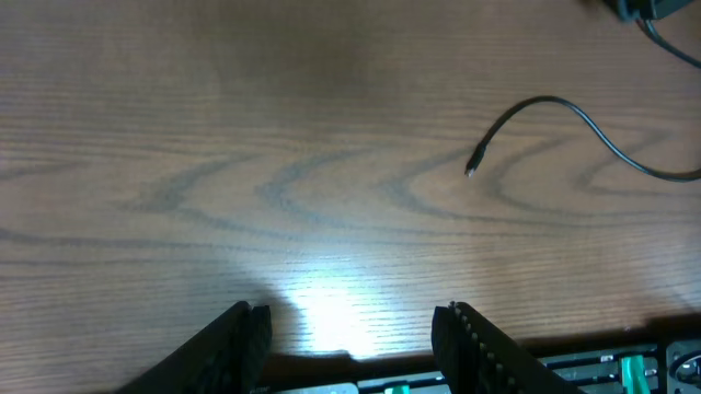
Operator: how far away is the surface at (x=492, y=311) from the camera in this shot
[A] 223 mm [B] 347 mm
Robot: B
Operator: Work out how far the surface at (x=158, y=193) is from the camera's viewpoint.
[A] 307 mm [B] 215 mm
Robot: A
Operator: What distance separates the surface at (x=451, y=140) from the camera?
[A] 337 mm [B] 497 mm [C] 228 mm
Robot: A
Operator: How far is the surface at (x=486, y=323) to the surface at (x=158, y=193)?
[A] 475 mm [B] 304 mm [C] 195 mm
Robot: B
Operator: Find the depth of the surface at (x=309, y=246).
[A] 199 mm [B] 527 mm [C] 324 mm [D] 123 mm
Robot: C
